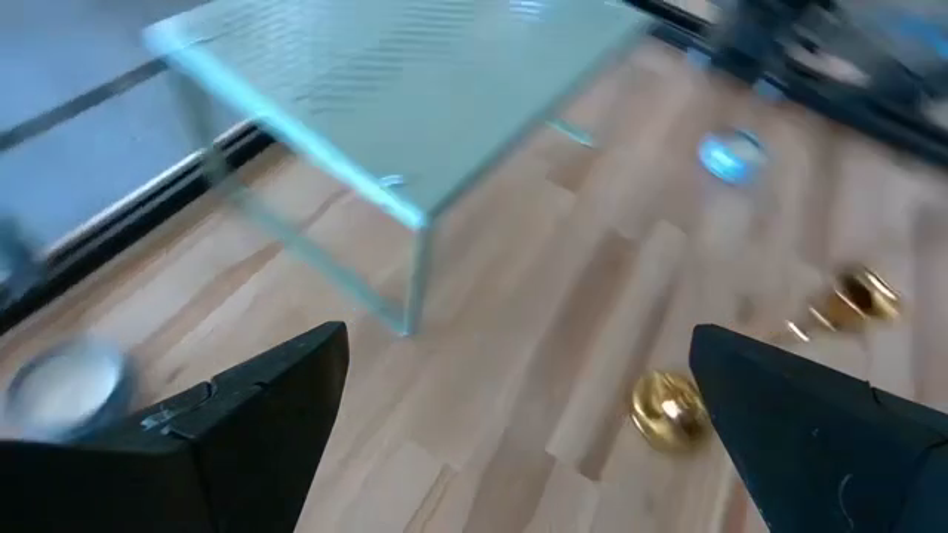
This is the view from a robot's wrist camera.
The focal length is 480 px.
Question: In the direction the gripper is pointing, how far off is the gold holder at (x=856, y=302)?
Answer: Estimated 10.9 centimetres.

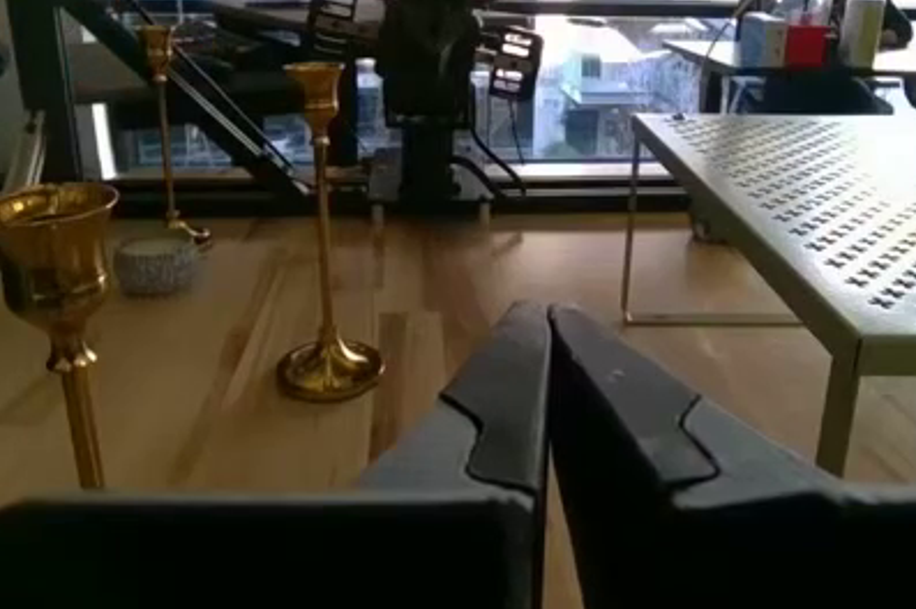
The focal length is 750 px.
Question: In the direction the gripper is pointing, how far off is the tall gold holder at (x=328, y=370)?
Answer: Estimated 29.6 centimetres.

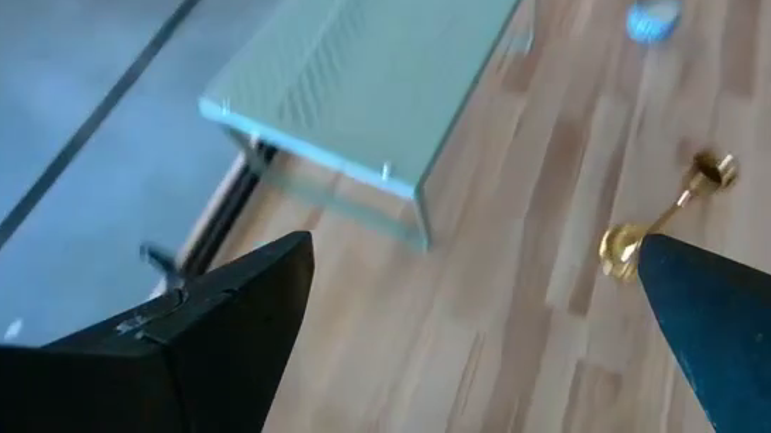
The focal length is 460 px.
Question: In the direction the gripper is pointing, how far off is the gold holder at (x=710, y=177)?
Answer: Estimated 20.3 centimetres.

